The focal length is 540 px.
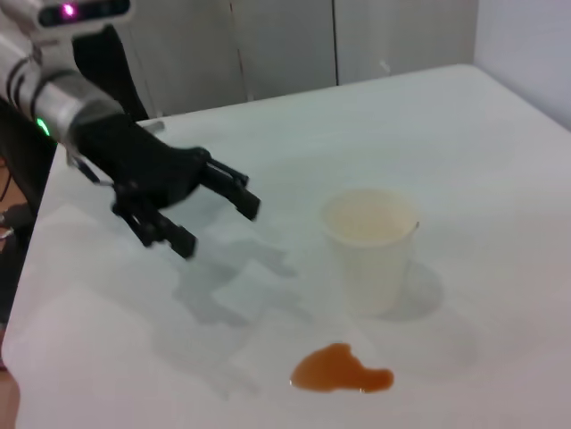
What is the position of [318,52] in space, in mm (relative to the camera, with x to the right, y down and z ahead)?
(95, -589, 1952)

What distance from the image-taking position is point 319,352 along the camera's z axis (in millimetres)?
412

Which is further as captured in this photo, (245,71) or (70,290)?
(245,71)

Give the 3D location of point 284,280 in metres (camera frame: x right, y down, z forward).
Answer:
(-0.007, 0.057, 0.479)

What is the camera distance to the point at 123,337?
441 mm

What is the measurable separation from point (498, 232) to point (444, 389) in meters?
0.187

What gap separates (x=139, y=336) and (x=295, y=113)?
40.4cm

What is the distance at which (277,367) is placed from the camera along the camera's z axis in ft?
1.327

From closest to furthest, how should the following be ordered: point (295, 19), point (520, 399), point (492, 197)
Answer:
point (520, 399) < point (492, 197) < point (295, 19)

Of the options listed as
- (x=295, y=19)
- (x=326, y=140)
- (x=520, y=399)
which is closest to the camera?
(x=520, y=399)

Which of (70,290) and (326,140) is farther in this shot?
(326,140)

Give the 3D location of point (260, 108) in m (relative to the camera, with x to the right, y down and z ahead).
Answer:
(-0.043, -0.152, 0.763)

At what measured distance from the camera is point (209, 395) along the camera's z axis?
0.390m

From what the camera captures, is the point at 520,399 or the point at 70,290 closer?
the point at 520,399

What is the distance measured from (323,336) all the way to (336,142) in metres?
0.308

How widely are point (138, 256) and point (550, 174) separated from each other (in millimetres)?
432

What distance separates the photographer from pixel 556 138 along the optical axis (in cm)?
63.3

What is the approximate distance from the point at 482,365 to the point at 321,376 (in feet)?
0.380

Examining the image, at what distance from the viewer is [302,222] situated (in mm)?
545

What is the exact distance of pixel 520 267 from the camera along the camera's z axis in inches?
18.48

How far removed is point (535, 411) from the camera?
360 mm

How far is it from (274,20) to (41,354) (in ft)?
5.391

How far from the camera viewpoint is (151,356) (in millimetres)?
423
